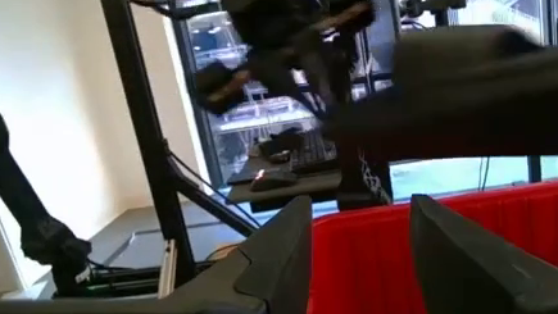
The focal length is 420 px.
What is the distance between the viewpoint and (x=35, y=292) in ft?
10.47

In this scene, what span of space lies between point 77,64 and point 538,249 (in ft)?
13.03

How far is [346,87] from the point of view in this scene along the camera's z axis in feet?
1.21

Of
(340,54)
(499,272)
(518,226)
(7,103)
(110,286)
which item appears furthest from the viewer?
(7,103)

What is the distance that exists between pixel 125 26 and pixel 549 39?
12.551ft

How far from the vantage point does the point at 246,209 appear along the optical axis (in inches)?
43.97

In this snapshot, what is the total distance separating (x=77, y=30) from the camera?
3766 mm

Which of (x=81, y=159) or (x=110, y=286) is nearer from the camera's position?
(x=110, y=286)

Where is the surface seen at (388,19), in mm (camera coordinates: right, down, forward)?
(281, -354, 1043)

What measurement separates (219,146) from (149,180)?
11.444ft

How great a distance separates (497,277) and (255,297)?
0.121ft

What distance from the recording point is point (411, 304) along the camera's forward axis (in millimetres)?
567

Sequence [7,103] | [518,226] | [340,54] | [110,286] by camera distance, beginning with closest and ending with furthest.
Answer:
[340,54] → [518,226] → [110,286] → [7,103]

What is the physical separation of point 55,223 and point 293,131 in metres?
0.91

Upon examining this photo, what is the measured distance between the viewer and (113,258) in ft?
11.21

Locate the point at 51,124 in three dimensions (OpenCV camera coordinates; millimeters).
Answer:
(-1787, -259, 3525)

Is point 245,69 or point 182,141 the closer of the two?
point 245,69

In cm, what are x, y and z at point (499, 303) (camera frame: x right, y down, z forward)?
(3.3, 2.2, 6.1)

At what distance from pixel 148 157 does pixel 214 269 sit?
750mm

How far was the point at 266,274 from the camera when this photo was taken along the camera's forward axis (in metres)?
0.07

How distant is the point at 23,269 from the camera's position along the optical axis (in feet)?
10.76

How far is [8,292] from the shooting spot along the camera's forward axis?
10.702 feet
